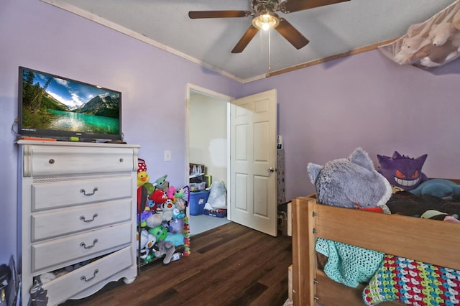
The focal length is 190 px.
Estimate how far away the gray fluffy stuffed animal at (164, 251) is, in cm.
198.4
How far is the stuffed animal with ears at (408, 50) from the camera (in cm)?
181.9
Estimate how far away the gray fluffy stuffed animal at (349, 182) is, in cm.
86.2
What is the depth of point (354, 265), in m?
0.804
